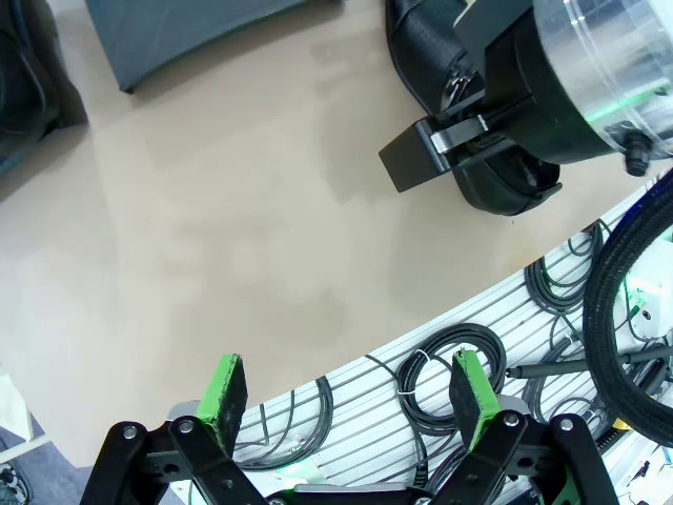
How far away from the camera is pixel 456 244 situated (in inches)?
14.31

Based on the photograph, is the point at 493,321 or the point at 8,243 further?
the point at 493,321

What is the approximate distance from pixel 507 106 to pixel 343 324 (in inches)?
10.16

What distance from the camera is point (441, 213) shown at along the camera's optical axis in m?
0.357

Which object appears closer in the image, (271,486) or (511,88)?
(511,88)

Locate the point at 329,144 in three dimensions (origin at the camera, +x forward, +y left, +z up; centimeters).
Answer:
(33.4, 0.6, 10.1)

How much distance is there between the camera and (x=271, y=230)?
1.107 ft

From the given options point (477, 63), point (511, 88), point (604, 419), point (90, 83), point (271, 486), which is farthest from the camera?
point (604, 419)

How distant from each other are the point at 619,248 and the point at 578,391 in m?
0.611

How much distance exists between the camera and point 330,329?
1.175 ft

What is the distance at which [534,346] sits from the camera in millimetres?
561

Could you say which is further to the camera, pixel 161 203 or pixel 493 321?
pixel 493 321

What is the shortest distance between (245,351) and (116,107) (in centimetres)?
26.8

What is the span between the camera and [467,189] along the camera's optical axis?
32.8 cm

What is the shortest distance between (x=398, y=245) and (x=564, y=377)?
0.478 metres

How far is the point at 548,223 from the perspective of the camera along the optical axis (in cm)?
37.5

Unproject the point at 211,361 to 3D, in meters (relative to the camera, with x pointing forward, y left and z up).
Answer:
(0.346, 0.120, -0.101)

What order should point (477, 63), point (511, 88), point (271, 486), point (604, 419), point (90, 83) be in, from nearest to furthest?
point (511, 88)
point (477, 63)
point (90, 83)
point (271, 486)
point (604, 419)

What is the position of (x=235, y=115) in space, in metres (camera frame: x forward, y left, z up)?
(0.318, 0.091, 0.128)

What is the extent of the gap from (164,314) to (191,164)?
0.142 m

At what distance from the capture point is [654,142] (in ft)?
0.305

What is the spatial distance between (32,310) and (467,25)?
1.502 ft

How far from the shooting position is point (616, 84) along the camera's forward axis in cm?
8.8
